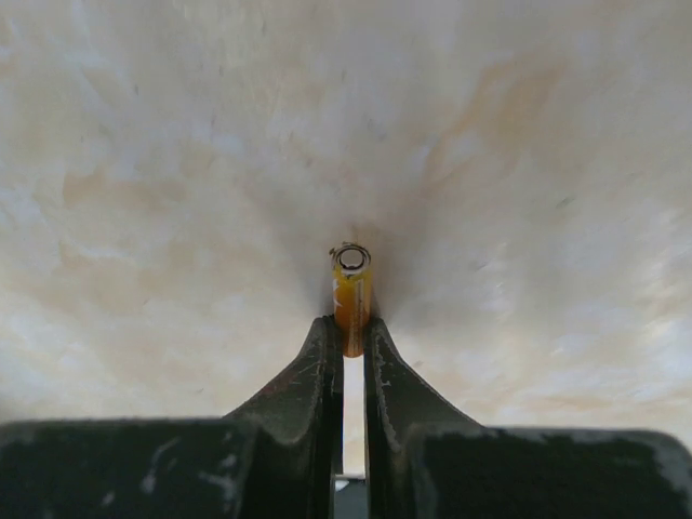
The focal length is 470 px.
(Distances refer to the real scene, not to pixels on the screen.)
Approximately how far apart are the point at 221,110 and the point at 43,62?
0.042m

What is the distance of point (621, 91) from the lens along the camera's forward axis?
8.8 cm

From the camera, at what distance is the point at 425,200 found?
4.51 inches

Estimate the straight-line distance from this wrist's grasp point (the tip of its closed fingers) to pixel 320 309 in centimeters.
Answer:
1.2

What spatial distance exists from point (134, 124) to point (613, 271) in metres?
0.126

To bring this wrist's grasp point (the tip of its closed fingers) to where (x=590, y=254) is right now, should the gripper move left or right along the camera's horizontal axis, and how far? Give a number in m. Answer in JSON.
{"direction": "right", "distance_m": 0.059}

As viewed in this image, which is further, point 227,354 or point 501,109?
point 227,354

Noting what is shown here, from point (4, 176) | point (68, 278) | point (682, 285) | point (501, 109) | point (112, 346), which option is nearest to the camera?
point (501, 109)

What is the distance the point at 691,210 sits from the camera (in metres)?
0.102

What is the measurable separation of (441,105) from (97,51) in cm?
7.7

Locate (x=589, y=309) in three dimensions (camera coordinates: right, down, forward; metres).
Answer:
(0.068, 0.014, 0.128)

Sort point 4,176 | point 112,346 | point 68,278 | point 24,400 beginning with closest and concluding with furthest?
1. point 4,176
2. point 68,278
3. point 112,346
4. point 24,400

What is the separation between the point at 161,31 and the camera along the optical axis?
0.326 ft

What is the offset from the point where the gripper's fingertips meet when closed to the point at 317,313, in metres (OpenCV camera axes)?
(-0.012, -0.004, 0.003)

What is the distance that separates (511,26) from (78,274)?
0.153 meters

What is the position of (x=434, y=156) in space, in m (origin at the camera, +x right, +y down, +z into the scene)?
(0.020, -0.023, 0.106)

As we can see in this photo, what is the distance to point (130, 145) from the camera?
12.1 cm

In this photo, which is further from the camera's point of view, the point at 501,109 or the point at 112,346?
the point at 112,346

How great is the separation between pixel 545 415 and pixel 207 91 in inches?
6.00

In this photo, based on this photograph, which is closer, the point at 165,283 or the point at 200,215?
the point at 200,215

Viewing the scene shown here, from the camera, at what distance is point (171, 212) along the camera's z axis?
0.134 metres

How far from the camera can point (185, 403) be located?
21.3 cm

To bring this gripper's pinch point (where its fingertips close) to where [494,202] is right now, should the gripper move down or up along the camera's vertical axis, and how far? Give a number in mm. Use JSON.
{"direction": "up", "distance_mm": 35}

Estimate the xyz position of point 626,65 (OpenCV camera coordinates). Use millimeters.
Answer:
(53, -37, 85)

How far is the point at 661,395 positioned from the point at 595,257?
0.067 m

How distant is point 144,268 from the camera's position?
6.04 inches

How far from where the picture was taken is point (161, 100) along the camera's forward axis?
0.111 meters
